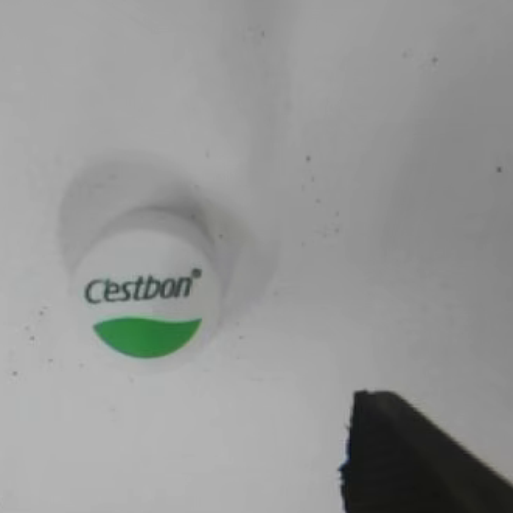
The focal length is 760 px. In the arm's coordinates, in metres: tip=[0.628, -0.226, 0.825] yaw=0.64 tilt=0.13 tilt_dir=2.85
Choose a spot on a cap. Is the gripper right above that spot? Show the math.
Cap: at (145, 296)
Spot straight below the gripper: (169, 376)
Gap right in the picture ≈ -0.004 m
Gap up in the picture ≈ 0.020 m
Picture right, in the arm's axes = (cos(yaw), sin(yaw)) = (cos(0.64), sin(0.64)) = (0.802, 0.597)
Picture up, in the arm's axes = (-sin(yaw), cos(yaw)) = (-0.597, 0.802)
Move = gap right × picture right + gap up × picture up = -0.004 × (0.802, 0.597) + 0.020 × (-0.597, 0.802) = (-0.015, 0.014) m
Goal = tip + move = (0.628, -0.226) + (-0.015, 0.014) = (0.613, -0.212) m
Length of the move = √((-0.015)² + 0.014²) = 0.021 m
Lined up (within 0.02 m)? 0.021 ≥ 0.02, so no
